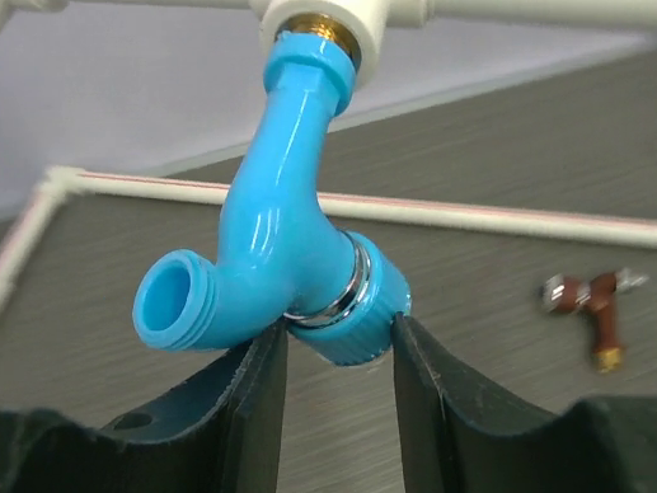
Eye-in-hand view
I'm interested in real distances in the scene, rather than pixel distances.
Straight-line distance, point (309, 324) to point (131, 40): 52.2 cm.
Of point (346, 397) and point (121, 464), the one nearer the lens is point (121, 464).
The distance from the camera to point (569, 362) is 47.2 cm.
Between point (83, 229) and point (339, 69), the lens is nearest to point (339, 69).
